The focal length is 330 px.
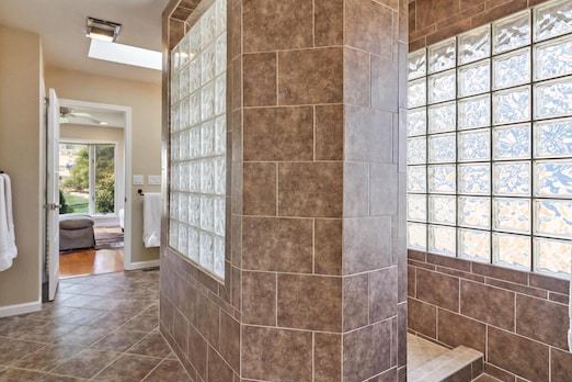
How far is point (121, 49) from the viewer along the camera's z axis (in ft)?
11.5

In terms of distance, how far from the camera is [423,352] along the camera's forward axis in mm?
2229

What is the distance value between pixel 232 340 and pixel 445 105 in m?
2.04

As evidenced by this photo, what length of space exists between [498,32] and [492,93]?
37 cm

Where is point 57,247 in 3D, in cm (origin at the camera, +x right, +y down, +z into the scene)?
(-239, 59, 338)

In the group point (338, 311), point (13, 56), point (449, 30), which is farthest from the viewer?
point (13, 56)

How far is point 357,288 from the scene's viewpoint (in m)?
1.30

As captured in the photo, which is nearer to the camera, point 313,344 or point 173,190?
point 313,344

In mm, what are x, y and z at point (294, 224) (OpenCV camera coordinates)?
(30, 129, 1288)

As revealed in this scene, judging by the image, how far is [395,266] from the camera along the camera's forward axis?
1425 millimetres

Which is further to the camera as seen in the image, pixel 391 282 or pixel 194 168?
pixel 194 168

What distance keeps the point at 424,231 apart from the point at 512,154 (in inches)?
30.2

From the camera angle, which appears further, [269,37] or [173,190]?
[173,190]

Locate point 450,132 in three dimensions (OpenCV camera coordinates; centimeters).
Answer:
(113, -40, 231)

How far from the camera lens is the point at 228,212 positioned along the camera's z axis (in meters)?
1.45

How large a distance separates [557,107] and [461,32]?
0.77 metres

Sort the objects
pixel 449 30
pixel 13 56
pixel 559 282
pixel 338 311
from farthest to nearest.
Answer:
pixel 13 56 > pixel 449 30 > pixel 559 282 > pixel 338 311

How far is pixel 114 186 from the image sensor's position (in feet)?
26.9

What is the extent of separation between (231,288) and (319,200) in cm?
55

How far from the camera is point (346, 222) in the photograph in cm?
126

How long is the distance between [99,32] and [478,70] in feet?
9.48

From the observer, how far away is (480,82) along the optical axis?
2.14 metres

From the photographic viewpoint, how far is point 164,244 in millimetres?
2402
